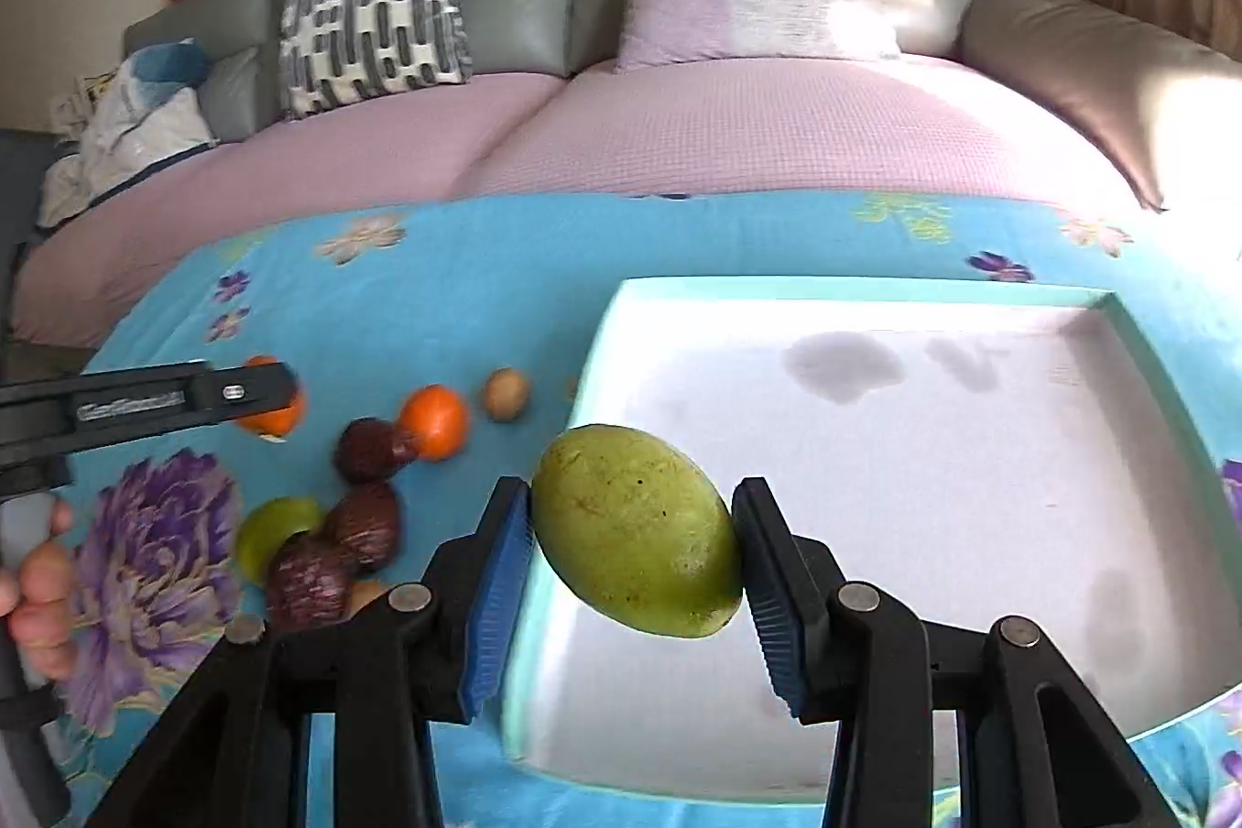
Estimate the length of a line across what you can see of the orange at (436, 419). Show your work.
True span: about 3.4 cm
Edge pixels: (418, 391), (457, 451)
Span in pixels = sqrt((457 - 418)^2 + (451 - 391)^2) = 72 px
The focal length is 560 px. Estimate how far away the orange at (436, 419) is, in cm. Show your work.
Depth = focal length * true span / span in pixels = 560 * 3.4 / 72 = 26.4 cm
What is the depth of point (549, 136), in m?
0.575
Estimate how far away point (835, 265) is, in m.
0.333
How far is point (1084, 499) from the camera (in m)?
0.183
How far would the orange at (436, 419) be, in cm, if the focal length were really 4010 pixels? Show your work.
Depth = focal length * true span / span in pixels = 4010 * 3.4 / 72 = 189.4 cm
